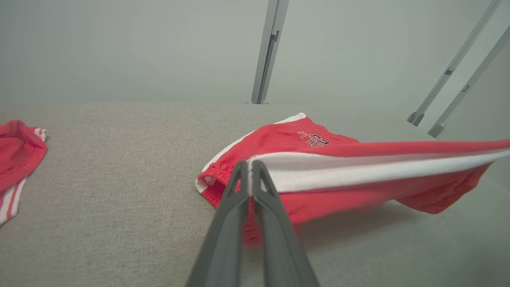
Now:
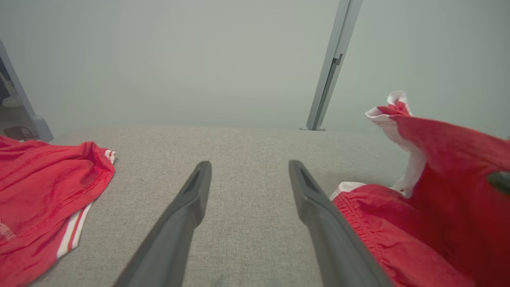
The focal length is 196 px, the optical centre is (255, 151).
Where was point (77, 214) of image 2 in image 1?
[12, 188]
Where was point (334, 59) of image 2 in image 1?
[272, 35]
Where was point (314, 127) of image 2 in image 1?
[258, 101]
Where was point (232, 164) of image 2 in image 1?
[168, 135]
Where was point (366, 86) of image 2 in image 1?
[303, 62]
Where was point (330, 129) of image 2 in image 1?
[272, 102]
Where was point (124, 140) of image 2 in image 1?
[54, 119]
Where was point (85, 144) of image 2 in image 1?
[11, 123]
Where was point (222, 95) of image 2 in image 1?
[163, 70]
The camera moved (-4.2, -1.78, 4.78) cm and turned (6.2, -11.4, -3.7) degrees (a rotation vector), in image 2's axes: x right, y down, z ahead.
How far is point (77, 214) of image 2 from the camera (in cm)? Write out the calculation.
In image 1: (12, 188)
Lens distortion: too large to triangulate
Depth by eye: about 20.5 cm
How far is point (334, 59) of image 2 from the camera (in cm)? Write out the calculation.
In image 1: (272, 35)
Lens distortion: small
Without the rotation = (272, 35) rotated by (-6.2, 11.4, 3.7) degrees = (317, 61)
Shift in x = 317 - 334 = -17 px
Pixels from centre = 317 - 255 = 62 px
Depth = (focal length * move right - pixels from centre * move ahead) / shift = (196 * (-4.2) - 62 * 4.78) / (-17) = (-823.2 - 296.36) / (-17) = -1119.56 / (-17) = 65.9 cm
